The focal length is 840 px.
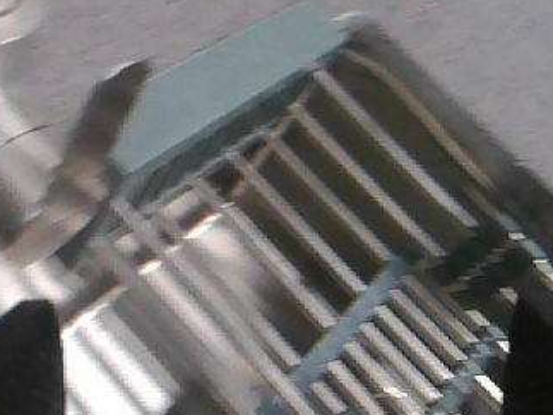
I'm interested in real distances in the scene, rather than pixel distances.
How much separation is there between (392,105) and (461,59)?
10.8 centimetres

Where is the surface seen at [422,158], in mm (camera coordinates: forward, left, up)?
(478, -84, 28)

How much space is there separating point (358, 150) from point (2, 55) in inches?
9.37

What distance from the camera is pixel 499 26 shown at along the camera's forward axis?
0.601m

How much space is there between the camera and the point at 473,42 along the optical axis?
0.574m

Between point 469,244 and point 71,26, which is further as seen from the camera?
point 469,244

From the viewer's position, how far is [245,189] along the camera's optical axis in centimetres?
44.9

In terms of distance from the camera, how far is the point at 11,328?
10.3 cm

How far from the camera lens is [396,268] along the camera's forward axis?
0.471 meters

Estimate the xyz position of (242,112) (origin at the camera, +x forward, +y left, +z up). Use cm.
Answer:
(43.8, 1.8, 5.0)

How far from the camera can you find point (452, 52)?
1.830ft

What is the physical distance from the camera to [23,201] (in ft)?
0.900

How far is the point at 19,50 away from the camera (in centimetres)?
26.2

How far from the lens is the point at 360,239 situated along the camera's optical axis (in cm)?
46.6

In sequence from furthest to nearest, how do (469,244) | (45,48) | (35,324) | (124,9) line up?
(469,244)
(124,9)
(45,48)
(35,324)

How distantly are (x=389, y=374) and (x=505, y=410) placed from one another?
12.99 inches

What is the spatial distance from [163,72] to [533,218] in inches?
9.72

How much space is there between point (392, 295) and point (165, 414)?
0.160m

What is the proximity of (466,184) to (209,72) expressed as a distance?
16.4 cm

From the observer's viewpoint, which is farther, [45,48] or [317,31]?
[317,31]

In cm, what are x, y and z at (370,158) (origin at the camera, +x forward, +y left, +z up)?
(46.4, -5.2, 2.7)

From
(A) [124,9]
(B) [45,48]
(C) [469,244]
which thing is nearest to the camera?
(B) [45,48]

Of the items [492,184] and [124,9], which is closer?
[124,9]
